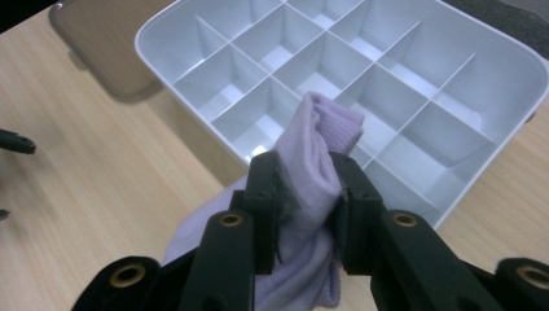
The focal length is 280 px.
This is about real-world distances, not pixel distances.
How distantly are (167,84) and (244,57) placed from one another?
0.083 meters

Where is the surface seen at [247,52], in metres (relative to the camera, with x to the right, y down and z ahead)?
(-0.030, -0.117, 0.321)

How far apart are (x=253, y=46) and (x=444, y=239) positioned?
27.7 cm

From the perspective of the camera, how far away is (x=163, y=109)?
329 millimetres

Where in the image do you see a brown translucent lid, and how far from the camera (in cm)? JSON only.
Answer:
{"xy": [104, 44], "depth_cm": 37.4}

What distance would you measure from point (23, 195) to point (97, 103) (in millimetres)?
125

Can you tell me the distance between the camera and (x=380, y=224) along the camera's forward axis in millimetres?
68

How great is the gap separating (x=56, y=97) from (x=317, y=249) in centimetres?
39.7

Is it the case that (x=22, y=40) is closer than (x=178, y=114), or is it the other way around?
(x=178, y=114)

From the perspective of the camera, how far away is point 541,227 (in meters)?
0.253

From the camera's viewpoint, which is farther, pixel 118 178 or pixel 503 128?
pixel 118 178

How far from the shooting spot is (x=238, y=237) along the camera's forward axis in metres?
0.061

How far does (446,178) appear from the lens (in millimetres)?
270

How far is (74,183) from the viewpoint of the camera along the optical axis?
300 mm

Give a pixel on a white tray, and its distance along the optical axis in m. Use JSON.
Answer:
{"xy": [505, 73], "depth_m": 0.256}

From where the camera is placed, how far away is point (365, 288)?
0.242 meters

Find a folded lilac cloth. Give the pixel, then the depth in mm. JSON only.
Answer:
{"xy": [313, 170], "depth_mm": 82}

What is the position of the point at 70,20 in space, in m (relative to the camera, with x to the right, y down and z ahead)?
(-0.289, -0.192, 0.397)

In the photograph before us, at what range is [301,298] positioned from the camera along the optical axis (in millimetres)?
88

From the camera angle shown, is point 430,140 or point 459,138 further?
point 430,140
